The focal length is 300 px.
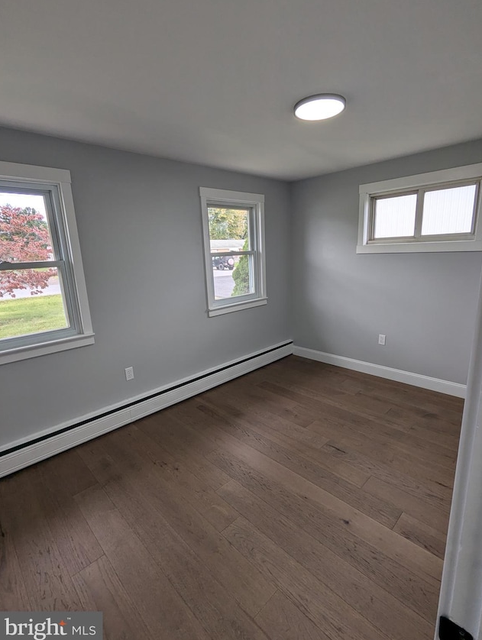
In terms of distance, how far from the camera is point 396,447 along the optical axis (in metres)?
2.33

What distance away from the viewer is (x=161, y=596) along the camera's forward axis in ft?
4.48

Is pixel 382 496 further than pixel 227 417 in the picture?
No

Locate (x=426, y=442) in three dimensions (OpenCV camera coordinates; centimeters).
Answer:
(148, 98, 237)

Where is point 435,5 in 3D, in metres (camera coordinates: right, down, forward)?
(0.72, -1.16, 1.10)

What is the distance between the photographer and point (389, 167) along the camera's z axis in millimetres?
3082

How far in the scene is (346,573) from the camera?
1.44 metres

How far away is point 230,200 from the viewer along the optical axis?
3.34 m

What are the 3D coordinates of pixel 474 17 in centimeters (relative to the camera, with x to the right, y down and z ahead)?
(90, -117, 116)

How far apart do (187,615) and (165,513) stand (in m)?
0.57

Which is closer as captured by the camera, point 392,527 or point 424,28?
point 424,28

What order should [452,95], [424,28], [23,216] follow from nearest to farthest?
[424,28], [452,95], [23,216]

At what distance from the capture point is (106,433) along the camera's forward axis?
2.63m

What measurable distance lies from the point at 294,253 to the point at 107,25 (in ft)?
10.7

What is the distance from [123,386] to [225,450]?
1.12 m

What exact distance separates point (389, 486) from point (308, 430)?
0.75 meters

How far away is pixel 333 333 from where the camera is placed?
3925 millimetres

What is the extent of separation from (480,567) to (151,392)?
284cm

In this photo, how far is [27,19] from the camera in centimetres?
110

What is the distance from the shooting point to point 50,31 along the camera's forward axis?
117cm

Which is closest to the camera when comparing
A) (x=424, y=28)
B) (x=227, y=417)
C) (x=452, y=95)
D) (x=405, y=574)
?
(x=424, y=28)

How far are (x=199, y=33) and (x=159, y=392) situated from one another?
105 inches

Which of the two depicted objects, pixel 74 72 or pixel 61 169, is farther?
pixel 61 169
